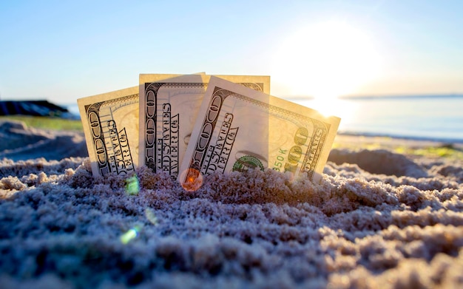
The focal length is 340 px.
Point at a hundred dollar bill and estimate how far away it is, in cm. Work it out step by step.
Position in the image: (255, 134)
Edges: (191, 136), (335, 134)
Size in pixels = sqrt((335 - 191)**2 + (136 - 134)**2) = 144 px
Actual size ~ 7.1 cm
Distance = focal length * actual size / size in pixels = 340 * 7.1 / 144 = 16.8 cm
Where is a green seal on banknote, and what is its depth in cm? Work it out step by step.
Position in the image: (247, 163)
Edges: (233, 165), (261, 162)
Size in pixels = sqrt((261 - 233)**2 + (165 - 162)**2) = 28 px
Actual size ~ 1.4 cm
Distance = focal length * actual size / size in pixels = 340 * 1.4 / 28 = 17.0 cm
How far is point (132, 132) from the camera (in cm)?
17.6
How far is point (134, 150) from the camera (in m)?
0.173
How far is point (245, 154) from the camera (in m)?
0.168
